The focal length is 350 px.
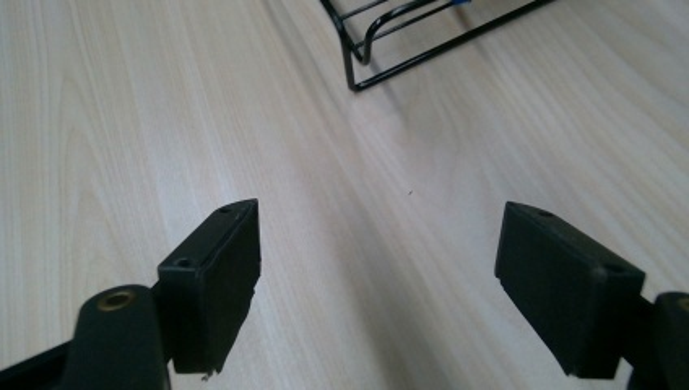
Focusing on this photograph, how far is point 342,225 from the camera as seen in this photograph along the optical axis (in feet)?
0.547

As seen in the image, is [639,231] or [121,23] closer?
[639,231]

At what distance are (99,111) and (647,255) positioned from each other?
28.7 centimetres

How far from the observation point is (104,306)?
6.2cm

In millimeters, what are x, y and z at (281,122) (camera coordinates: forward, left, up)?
(189, 33, 38)

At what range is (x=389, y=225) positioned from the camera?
164mm

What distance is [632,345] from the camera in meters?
0.064

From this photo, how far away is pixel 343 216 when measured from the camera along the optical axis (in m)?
0.168

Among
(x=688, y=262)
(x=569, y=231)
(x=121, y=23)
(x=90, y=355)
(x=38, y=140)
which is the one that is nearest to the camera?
(x=90, y=355)

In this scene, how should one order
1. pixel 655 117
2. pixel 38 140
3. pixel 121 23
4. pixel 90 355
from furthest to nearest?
pixel 121 23 > pixel 38 140 > pixel 655 117 > pixel 90 355

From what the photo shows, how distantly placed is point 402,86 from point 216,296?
15.2 centimetres

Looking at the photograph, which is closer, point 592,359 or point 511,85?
point 592,359

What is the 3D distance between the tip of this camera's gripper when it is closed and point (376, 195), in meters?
0.058

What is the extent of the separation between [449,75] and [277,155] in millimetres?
101

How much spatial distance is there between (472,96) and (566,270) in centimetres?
13.1

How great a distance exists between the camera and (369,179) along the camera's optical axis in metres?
0.173

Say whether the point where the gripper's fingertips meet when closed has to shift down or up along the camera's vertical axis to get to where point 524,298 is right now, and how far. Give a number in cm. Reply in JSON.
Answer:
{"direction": "down", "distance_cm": 1.9}

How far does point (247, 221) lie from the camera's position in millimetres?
89

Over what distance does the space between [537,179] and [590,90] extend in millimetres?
59

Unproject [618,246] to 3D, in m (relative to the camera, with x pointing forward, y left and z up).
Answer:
(0.151, -0.118, -0.022)

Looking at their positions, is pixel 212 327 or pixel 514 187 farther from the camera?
pixel 514 187

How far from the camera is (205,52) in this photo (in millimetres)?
211

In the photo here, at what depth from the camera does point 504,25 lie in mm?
195

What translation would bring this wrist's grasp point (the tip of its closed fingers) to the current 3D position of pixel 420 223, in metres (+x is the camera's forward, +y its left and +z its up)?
(0.051, -0.026, -0.007)

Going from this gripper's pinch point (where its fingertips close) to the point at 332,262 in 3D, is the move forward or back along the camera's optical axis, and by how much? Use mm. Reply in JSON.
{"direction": "forward", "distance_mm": 49}

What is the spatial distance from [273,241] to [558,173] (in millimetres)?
137

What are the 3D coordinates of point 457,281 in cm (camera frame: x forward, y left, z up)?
(15.3, -4.9, -3.8)
